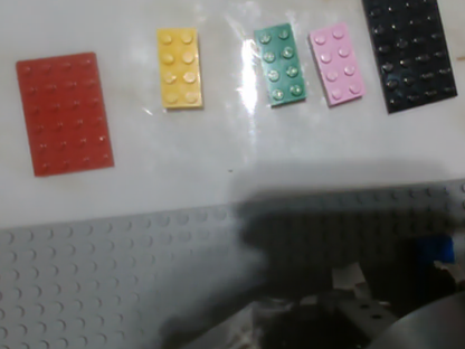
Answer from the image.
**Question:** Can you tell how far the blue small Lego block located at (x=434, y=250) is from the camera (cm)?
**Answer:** about 22.2 cm

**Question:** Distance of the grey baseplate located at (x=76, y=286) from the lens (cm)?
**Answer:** about 21.6 cm

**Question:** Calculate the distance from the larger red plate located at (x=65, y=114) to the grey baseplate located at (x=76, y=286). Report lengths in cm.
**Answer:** about 7.3 cm

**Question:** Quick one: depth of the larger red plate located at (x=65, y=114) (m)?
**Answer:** about 0.211 m

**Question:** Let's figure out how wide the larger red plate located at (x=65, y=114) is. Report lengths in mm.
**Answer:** about 32 mm

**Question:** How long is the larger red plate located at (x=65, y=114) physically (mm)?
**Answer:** about 48 mm

